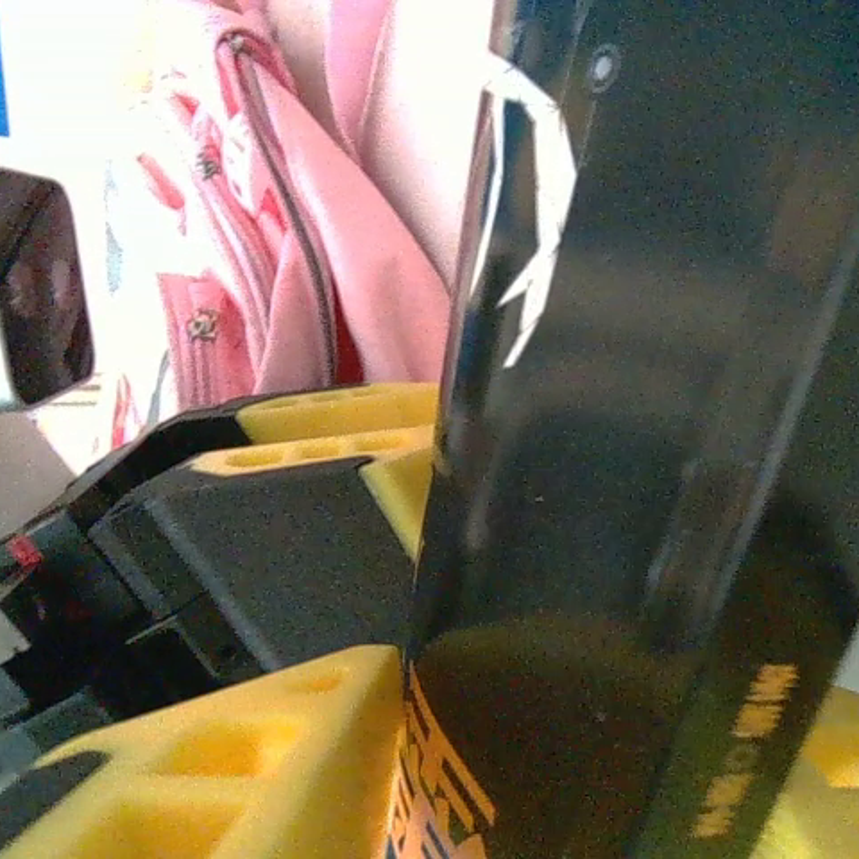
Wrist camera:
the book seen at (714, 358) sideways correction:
0.013 metres to the right.
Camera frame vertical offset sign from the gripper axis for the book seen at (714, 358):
Up.
